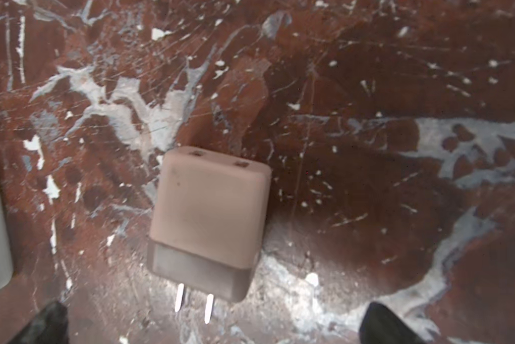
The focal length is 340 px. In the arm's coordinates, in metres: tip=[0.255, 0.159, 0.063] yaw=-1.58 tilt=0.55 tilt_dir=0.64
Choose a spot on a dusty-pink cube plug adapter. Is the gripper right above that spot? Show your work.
Dusty-pink cube plug adapter: pixel (212, 208)
Where the gripper would land: (234, 272)
Offset right in the picture ≈ -0.008 m
Offset up in the picture ≈ 0.022 m
Picture right, in the arm's axes = (cos(yaw), sin(yaw)) = (cos(-1.58), sin(-1.58)) = (-0.009, -1.000)
Picture up, in the arm's axes = (-sin(yaw), cos(yaw)) = (1.000, -0.009)
Move = offset right × picture right + offset up × picture up = -0.008 × (-0.009, -1.000) + 0.022 × (1.000, -0.009) = (0.022, 0.008) m
New position = tip + move = (0.255, 0.159) + (0.022, 0.008) = (0.277, 0.167) m
Distance to move = √(0.022² + 0.008²) = 0.023 m
Lined up (within 0.02 m)? 0.023 ≥ 0.02, so no
